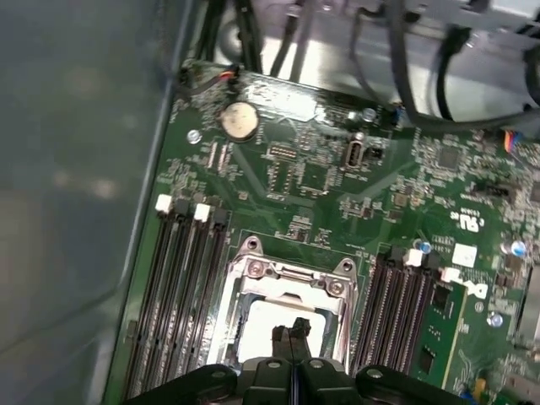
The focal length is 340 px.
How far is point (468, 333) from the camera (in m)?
0.196
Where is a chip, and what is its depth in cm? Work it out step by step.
Location: (449, 156)
Edge pixels: (446, 168), (451, 147)
Apparent span = sqrt((451 - 446)^2 + (168 - 147)^2) = 22 px
Physical span ≈ 1.2 cm
Depth = focal length * physical span / apparent span = 340 * 1.2 / 22 = 18.5 cm
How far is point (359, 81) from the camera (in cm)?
20.8
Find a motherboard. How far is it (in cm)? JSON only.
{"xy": [300, 204], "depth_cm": 19.3}
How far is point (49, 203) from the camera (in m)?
0.106
